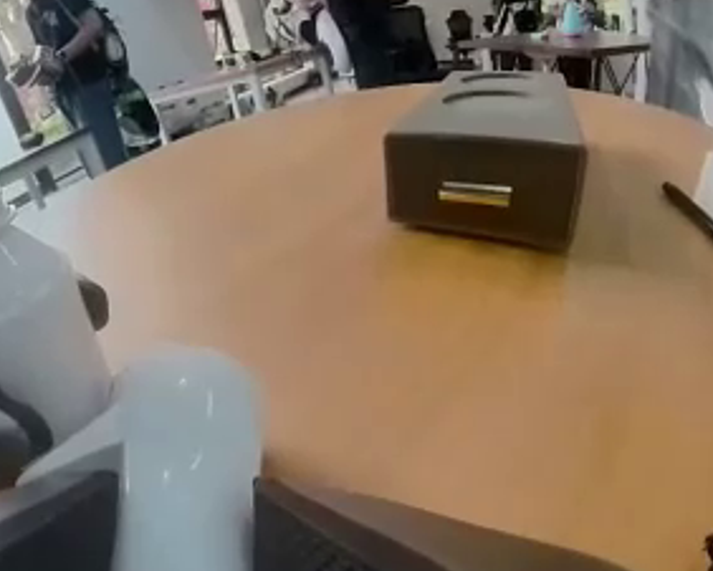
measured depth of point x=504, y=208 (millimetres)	268
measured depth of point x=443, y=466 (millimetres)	156
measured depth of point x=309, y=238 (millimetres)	319
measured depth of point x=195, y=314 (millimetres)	241
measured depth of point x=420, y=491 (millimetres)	147
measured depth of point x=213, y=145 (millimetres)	658
